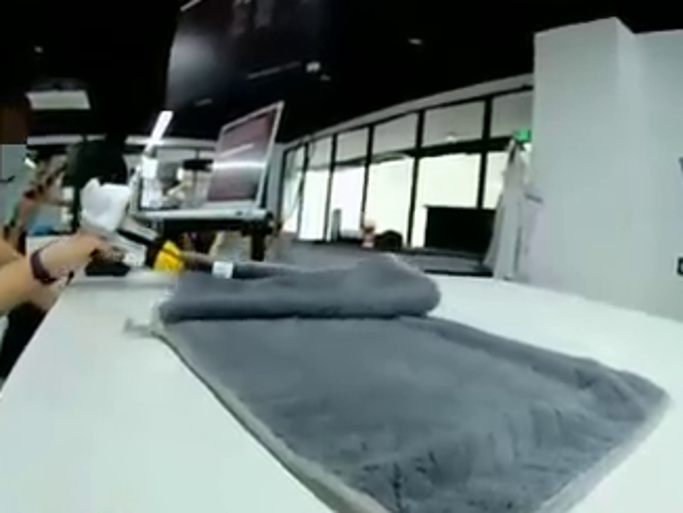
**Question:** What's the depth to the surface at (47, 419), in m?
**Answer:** 0.19 m

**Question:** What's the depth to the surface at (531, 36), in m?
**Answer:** 3.09 m

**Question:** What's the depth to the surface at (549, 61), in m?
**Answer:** 2.82 m

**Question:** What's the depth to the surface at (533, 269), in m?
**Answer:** 2.92 m

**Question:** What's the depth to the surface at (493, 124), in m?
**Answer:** 4.14 m

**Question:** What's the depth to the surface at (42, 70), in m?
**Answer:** 3.79 m

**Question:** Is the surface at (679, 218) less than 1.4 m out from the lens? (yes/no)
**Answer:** No

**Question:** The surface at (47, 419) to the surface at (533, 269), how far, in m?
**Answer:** 3.12 m

